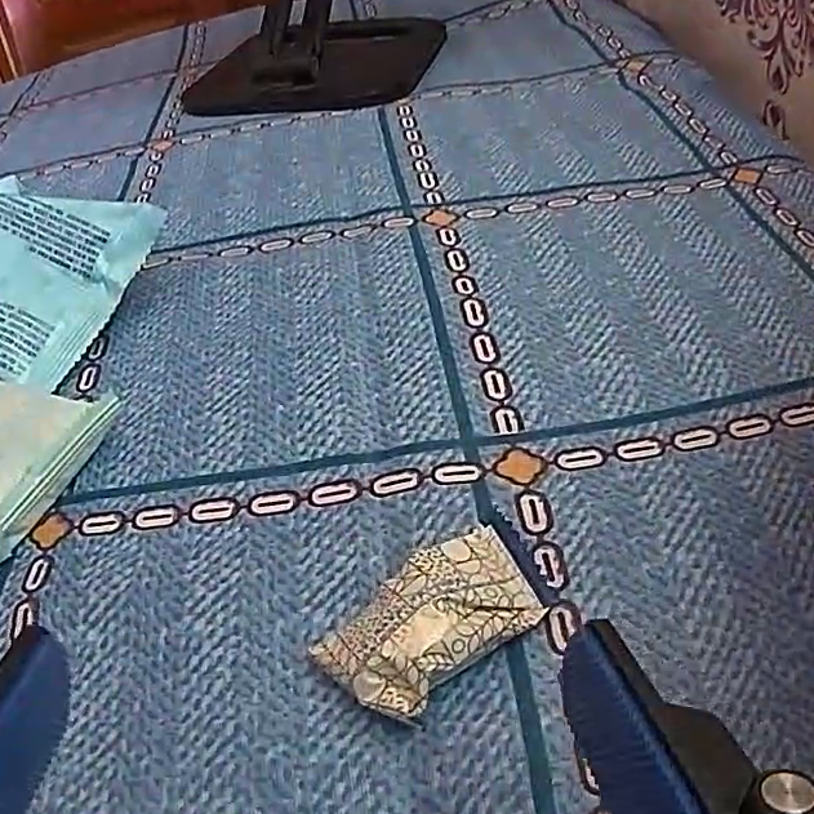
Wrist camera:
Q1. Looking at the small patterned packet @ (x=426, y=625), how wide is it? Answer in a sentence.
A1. The width across the small patterned packet @ (x=426, y=625) works out to 24 mm.

